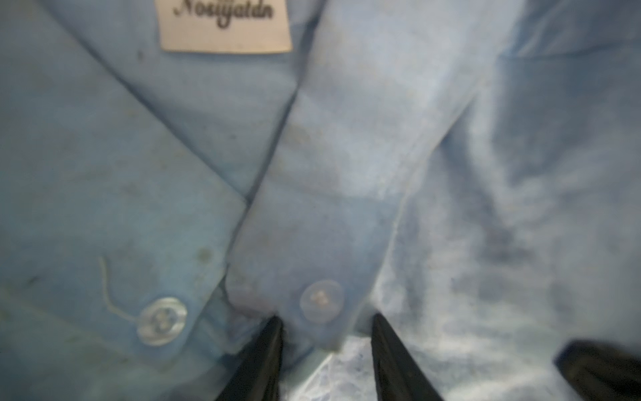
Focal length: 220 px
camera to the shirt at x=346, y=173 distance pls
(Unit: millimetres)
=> 84 millimetres
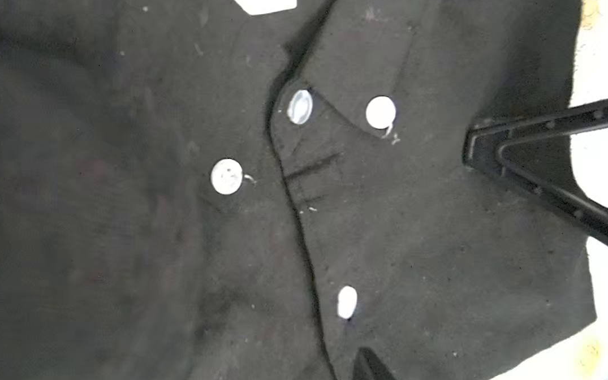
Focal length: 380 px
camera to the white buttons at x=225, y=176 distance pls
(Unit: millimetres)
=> 131 millimetres
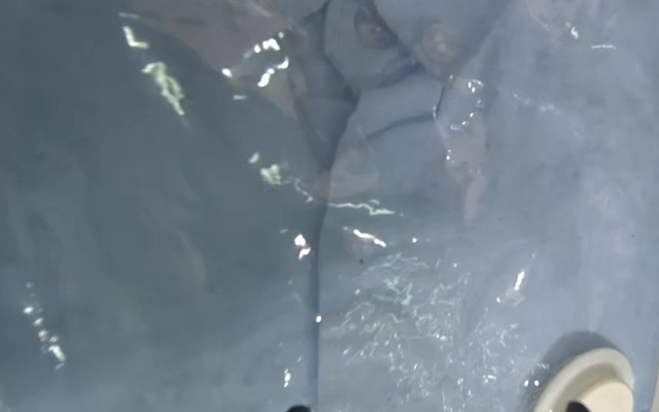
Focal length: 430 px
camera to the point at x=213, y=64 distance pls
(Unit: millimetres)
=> 139 millimetres
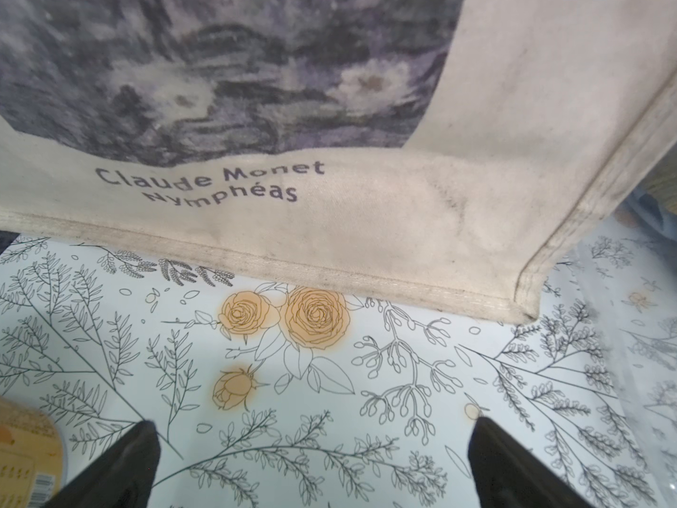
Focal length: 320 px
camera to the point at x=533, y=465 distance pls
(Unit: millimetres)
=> 79 millimetres
